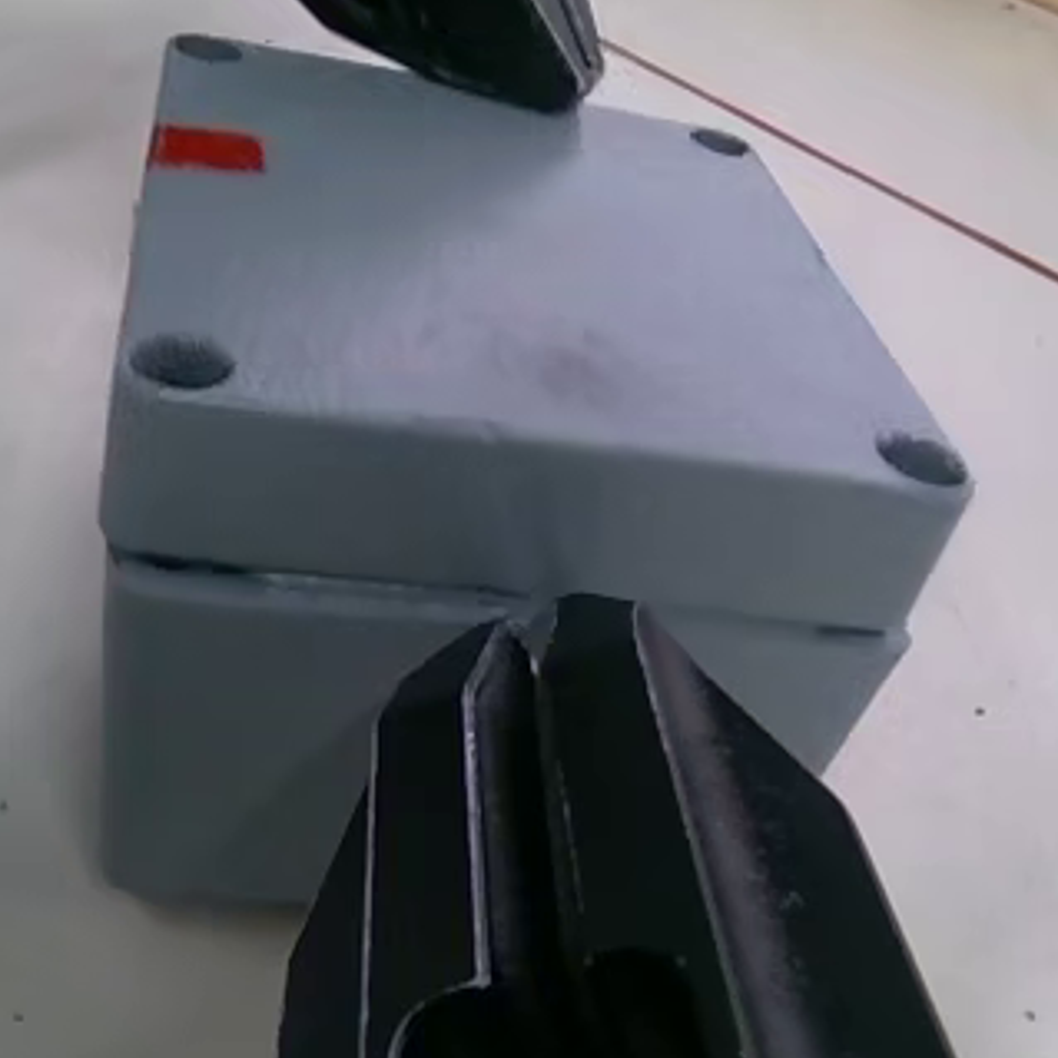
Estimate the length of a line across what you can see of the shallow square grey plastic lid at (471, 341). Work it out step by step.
Actual span ≈ 6.6 cm
Endpoints: (130, 289), (927, 411)
Apparent span = √((927 - 130)² + (411 - 289)²) = 806 px
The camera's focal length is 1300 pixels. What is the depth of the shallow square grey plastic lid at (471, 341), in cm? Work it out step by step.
Distance from the camera = focal length × actual span / apparent span = 1300 × 6.6 / 806 = 10.6 cm
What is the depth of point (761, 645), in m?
0.106
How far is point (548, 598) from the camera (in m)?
0.100
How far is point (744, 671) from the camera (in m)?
0.108
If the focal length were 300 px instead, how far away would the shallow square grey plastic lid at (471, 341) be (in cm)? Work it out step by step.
Distance from the camera = focal length × actual span / apparent span = 300 × 6.6 / 806 = 2.5 cm
